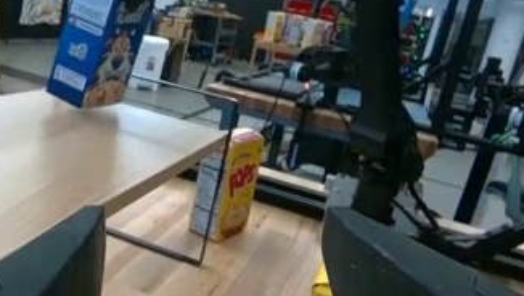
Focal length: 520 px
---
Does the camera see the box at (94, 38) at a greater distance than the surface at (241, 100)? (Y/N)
N
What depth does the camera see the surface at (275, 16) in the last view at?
2.26 metres
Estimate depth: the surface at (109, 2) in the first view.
0.41 metres
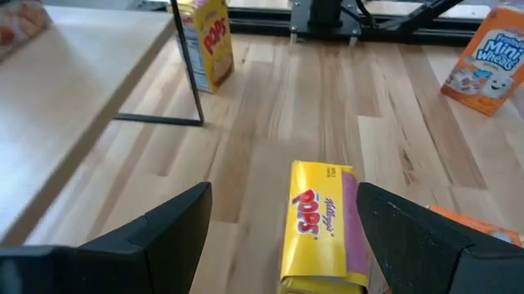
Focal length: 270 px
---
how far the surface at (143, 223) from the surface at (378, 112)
0.36 metres
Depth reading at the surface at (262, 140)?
0.34 metres
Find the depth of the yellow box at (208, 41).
0.35 metres
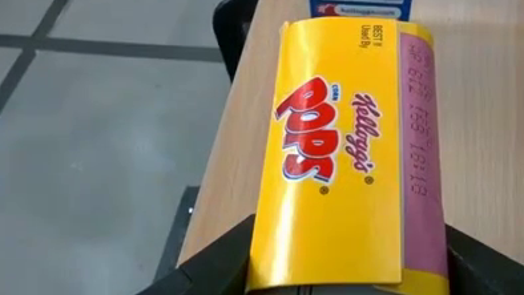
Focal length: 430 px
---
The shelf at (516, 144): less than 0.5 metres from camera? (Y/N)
Y
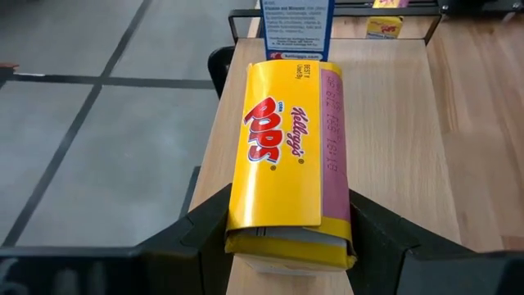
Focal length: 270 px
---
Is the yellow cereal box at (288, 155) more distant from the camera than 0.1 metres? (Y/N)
N
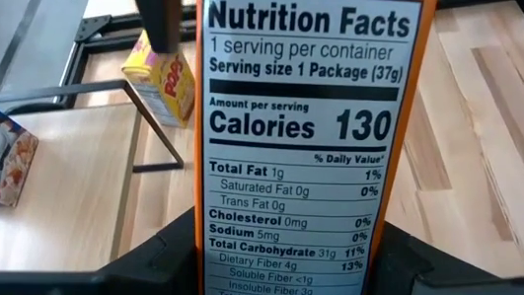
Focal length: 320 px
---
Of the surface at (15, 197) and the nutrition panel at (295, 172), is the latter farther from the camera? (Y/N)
N
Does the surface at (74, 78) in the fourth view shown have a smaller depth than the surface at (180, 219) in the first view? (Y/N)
N
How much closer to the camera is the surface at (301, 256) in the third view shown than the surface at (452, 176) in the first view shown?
3.76 metres
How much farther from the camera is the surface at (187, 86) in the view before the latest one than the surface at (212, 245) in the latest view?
1.58 metres
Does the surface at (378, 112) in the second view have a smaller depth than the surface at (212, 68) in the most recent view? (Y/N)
N
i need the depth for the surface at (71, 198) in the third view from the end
1.46 metres
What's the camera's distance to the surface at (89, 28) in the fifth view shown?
0.59 metres
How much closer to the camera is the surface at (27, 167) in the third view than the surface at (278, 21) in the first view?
0.70 metres
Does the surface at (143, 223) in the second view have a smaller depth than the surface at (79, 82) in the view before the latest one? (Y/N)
Y
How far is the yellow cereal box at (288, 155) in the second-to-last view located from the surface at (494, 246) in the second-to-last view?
0.35 metres
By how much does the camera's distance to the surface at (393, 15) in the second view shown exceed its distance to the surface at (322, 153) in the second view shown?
0.19 metres
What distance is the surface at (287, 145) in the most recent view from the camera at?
0.06 metres
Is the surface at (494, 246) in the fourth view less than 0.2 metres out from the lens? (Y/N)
N
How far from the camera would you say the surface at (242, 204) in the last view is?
0.06 metres
